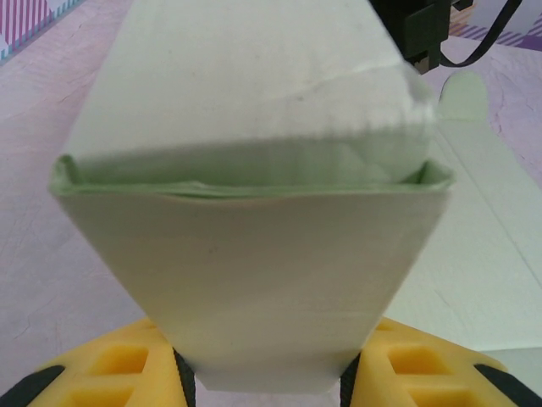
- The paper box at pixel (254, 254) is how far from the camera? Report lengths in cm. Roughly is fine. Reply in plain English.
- The depth of the paper box at pixel (254, 254) is 5 centimetres.
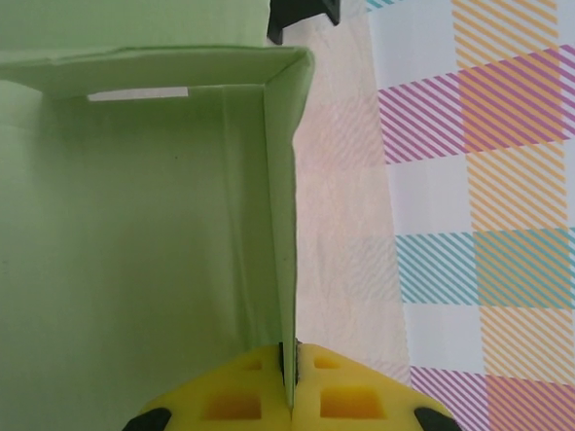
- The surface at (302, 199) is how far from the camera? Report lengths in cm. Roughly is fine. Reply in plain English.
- The depth of the surface at (302, 199) is 26 centimetres.
